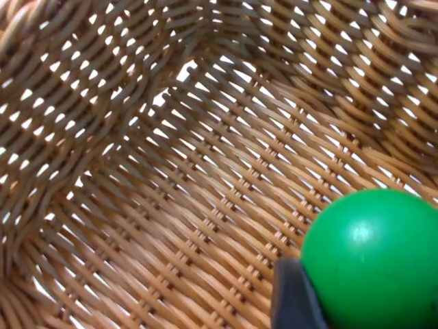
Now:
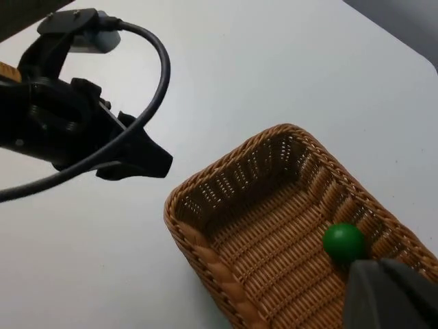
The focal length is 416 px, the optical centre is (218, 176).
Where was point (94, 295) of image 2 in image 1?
out of view
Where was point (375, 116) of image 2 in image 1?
out of view
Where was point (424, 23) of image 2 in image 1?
out of view
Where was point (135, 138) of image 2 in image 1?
moved
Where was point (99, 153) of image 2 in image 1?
moved
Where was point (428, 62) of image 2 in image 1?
out of view
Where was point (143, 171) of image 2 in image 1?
moved
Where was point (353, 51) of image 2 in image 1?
out of view
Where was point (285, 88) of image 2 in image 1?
out of view
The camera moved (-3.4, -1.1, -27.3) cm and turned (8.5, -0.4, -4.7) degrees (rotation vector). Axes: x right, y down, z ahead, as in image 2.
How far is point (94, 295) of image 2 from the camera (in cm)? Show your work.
In image 1: out of view, so can't triangulate
Depth ≈ 48.1 cm
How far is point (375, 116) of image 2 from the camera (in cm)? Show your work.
In image 1: out of view, so can't triangulate
Depth ≈ 57.0 cm
